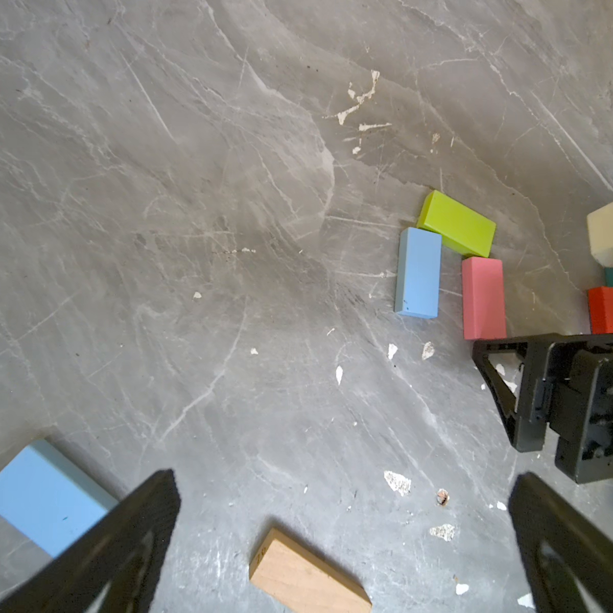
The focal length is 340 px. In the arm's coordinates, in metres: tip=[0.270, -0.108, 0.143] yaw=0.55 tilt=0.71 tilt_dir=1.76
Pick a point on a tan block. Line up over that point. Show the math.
Tan block: at (306, 575)
Where the gripper would land: (277, 419)
Gap right in the image ~ 0.017 m
Gap up in the image ~ -0.082 m
Image right, in the arm's axes = (cos(yaw), sin(yaw)) = (cos(0.55), sin(0.55)) = (0.853, 0.523)
Image up, in the arm's axes = (-sin(yaw), cos(yaw)) = (-0.523, 0.853)
Move = gap right * image right + gap up * image up = 0.017 * (0.853, 0.523) + (-0.082) * (-0.523, 0.853) = (0.057, -0.061) m
Target = tip + move = (0.270, -0.108) + (0.057, -0.061) = (0.327, -0.169) m
Length of the move = sqrt(0.057**2 + (-0.061)**2) = 0.083 m
Lined up before the move (within 0.02 m)? 0.083 >= 0.02, so no
